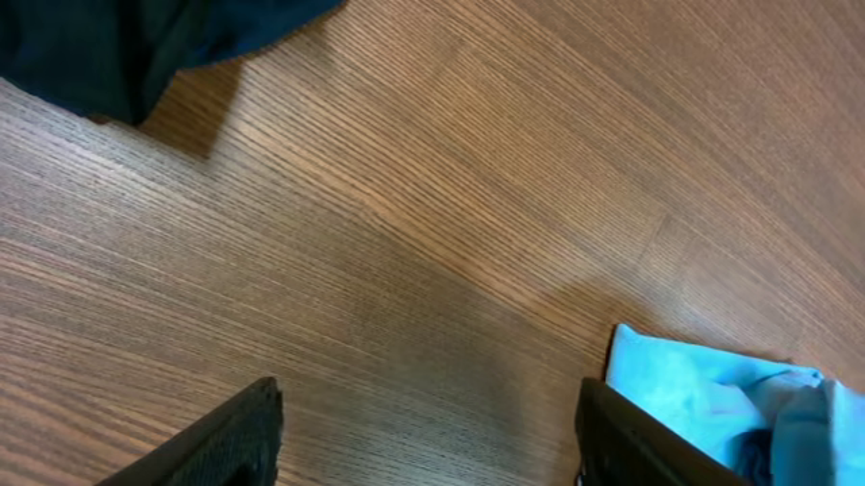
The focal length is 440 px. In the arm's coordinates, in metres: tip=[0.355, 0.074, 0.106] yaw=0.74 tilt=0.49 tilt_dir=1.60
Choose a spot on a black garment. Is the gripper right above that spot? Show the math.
Black garment: pixel (95, 53)
Going straight down, the gripper lands at: (347, 291)
Offset right in the image ≈ -0.077 m
Offset up in the image ≈ 0.082 m
Image right, in the arm's axes = (cos(yaw), sin(yaw)) = (cos(0.74), sin(0.74)) = (0.738, 0.674)
Image up, in the arm's axes = (-sin(yaw), cos(yaw)) = (-0.674, 0.738)
Move = offset right * image right + offset up * image up = -0.077 * (0.738, 0.674) + 0.082 * (-0.674, 0.738) = (-0.112, 0.009) m
Goal = tip + move = (0.355, 0.074) + (-0.112, 0.009) = (0.243, 0.083) m
Distance to move = sqrt((-0.112)^2 + 0.009^2) = 0.112 m
Lined up (within 0.02 m)? 0.112 >= 0.02, so no
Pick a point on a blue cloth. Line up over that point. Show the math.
Blue cloth: pixel (771, 417)
Going straight down, the gripper lands at: (347, 291)
Offset right in the image ≈ 0.289 m
Offset up in the image ≈ -0.105 m
Image right, in the arm's axes = (cos(yaw), sin(yaw)) = (cos(0.74), sin(0.74)) = (0.738, 0.674)
Image up, in the arm's axes = (-sin(yaw), cos(yaw)) = (-0.674, 0.738)
Move = offset right * image right + offset up * image up = 0.289 * (0.738, 0.674) + (-0.105) * (-0.674, 0.738) = (0.284, 0.117) m
Goal = tip + move = (0.355, 0.074) + (0.284, 0.117) = (0.639, 0.191) m
Distance to move = sqrt(0.284^2 + 0.117^2) = 0.307 m
Lined up before the move (within 0.02 m)? 0.307 >= 0.02, so no
